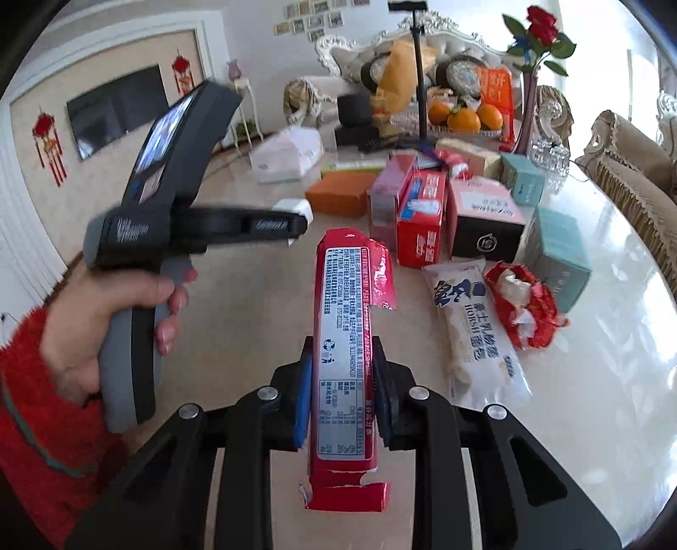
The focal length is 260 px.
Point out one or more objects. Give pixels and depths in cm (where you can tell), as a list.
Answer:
- crumpled red wrapper [523, 308]: 12.1 cm
- rose vase [529, 106]: 29.4 cm
- white bread wrapper [473, 334]: 13.6 cm
- long red empty snack box [344, 339]: 10.1 cm
- white plug [294, 208]

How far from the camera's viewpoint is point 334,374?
0.09 m

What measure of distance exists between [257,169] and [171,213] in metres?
0.34

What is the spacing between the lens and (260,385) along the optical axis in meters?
0.15

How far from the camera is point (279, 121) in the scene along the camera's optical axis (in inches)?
111.14

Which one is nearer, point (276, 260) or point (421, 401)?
point (421, 401)

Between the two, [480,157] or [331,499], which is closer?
[331,499]

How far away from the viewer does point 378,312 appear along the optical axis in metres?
0.18

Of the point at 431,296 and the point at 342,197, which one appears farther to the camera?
the point at 342,197

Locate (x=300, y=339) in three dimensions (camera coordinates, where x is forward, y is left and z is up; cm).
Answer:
(17.3, 2.9, -4.2)

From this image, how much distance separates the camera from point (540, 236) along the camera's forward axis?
5.90 inches

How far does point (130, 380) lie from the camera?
3.92 inches

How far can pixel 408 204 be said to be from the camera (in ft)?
0.65

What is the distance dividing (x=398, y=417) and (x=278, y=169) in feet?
1.33

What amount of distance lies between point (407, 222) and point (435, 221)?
0.068 feet

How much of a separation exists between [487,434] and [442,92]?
0.91m

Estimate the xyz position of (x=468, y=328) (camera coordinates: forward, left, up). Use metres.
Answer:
(0.140, -0.075, -0.030)

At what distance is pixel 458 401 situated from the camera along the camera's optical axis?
0.403ft
